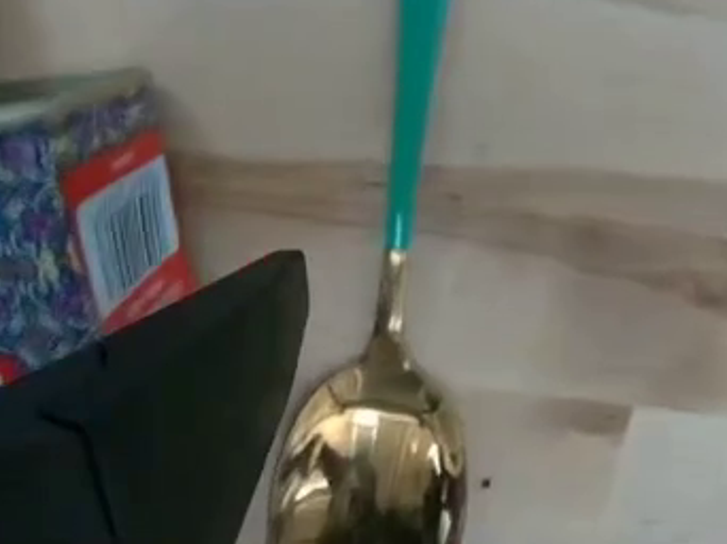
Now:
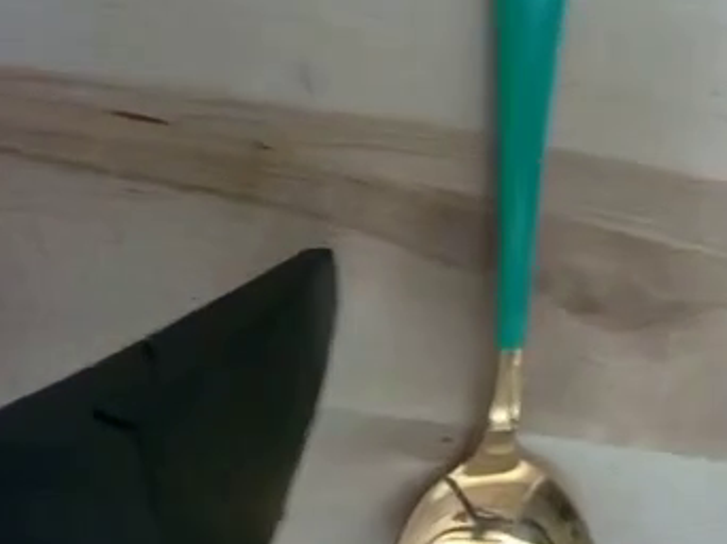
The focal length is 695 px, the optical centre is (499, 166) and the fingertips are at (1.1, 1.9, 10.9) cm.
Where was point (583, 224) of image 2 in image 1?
[696, 233]
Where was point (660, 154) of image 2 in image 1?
out of view
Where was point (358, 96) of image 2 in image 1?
[521, 157]
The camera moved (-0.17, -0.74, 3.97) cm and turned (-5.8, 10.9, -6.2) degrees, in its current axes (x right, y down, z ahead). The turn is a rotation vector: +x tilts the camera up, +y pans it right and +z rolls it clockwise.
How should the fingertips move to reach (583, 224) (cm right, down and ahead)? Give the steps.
In image 1: (696, 233)
Lens distortion: small
With the camera's turn undone = (696, 233) rotated by (5.8, -10.9, 6.2) degrees = (554, 174)
Parallax in y = 174 - 224 = -50 px
Pixels from centre = 174 - 166 = 8 px
Depth = (focal length * move down - pixels from centre * move ahead) / parallax = (695 * (-0.74) - 8 * 3.97) / (-50) = (-514.3 - 31.76) / (-50) = -546.06 / (-50) = 10.9 cm
Right of the camera = (x - centre x) * depth / focal length = (583 - 499) * 10.9 / 695 = 1.3 cm
Down from the camera = (y - centre y) * depth / focal length = (224 - 166) * 10.9 / 695 = 0.9 cm
Offset = (right, down, depth) - fingertips = (1.3, 0.9, 10.9) - (1.1, 1.9, 10.9) = (0.2, -1.0, 0.0) cm
Would the fingertips close on that exact spot? yes
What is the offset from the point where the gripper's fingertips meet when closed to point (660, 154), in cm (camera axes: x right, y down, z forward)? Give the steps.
In image 1: out of view, so can't triangulate
Depth: about 11.1 cm
Right of the camera = (x - centre x) * depth / focal length = (660 - 499) * 11.1 / 695 = 2.6 cm
Down from the camera = (y - centre y) * depth / focal length = (154 - 166) * 11.1 / 695 = -0.2 cm
Offset = (right, down, depth) - fingertips = (2.6, -0.2, 11.1) - (1.1, 1.9, 10.9) = (1.5, -2.1, 0.2) cm
Would the fingertips close on that exact spot? no
